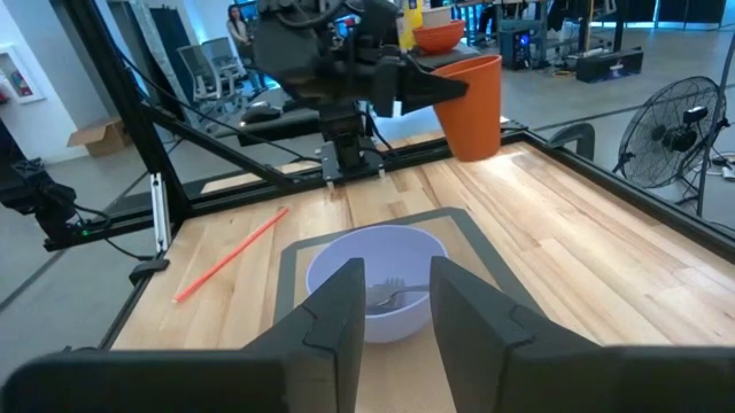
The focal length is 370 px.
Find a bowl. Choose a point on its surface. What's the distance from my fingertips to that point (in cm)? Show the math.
Where the fingertips would meet: at (401, 273), depth ~ 10.9 cm
Bowl: at (438, 39), depth ~ 102.8 cm
Forward = object depth - fingertip depth = 102.8 - 10.9 = 91.9 cm
Right of the fingertips ~ 19.2 cm
Down from the fingertips ~ -48.9 cm
Distance = sqrt(forward**2 + right**2 + down**2) = sqrt(91.9**2 + 19.2**2 + (-48.9)**2) = 105.9 cm
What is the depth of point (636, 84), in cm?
348.7
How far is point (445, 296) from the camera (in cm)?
8.9
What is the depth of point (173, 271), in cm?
59.6
